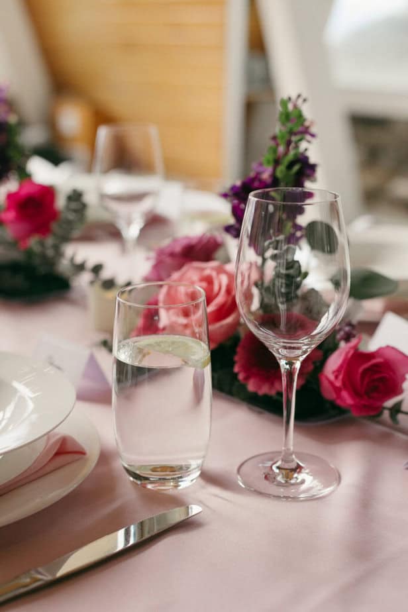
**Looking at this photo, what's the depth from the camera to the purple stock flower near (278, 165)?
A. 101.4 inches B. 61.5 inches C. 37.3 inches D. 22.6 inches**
C

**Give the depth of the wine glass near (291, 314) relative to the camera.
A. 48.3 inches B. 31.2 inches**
B

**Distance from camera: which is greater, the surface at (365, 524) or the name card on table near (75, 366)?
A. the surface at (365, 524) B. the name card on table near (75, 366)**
B

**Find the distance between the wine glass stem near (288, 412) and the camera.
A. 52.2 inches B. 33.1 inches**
B

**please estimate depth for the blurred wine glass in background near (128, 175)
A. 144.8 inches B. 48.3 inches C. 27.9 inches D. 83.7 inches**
B

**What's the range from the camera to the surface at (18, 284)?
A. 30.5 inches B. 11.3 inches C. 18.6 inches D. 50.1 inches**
D

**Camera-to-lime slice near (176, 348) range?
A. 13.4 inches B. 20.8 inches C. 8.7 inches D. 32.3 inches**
D

